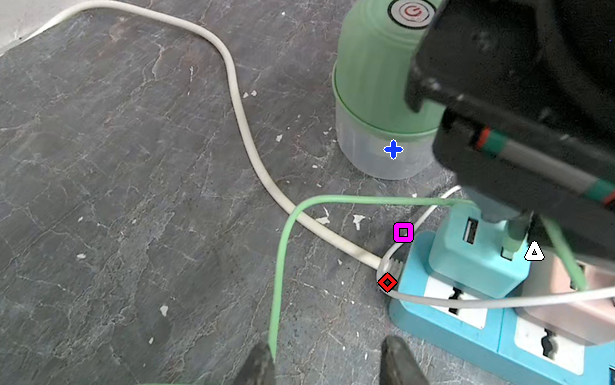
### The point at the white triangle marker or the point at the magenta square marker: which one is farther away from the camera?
That's the point at the magenta square marker.

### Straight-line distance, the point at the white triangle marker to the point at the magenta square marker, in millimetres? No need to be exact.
90 mm or so.

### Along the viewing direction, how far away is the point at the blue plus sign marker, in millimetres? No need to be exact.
The depth is 256 mm.

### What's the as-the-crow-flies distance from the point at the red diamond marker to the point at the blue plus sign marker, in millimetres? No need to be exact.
About 79 mm, straight-line.

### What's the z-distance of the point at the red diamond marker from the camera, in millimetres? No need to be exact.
The depth is 258 mm.

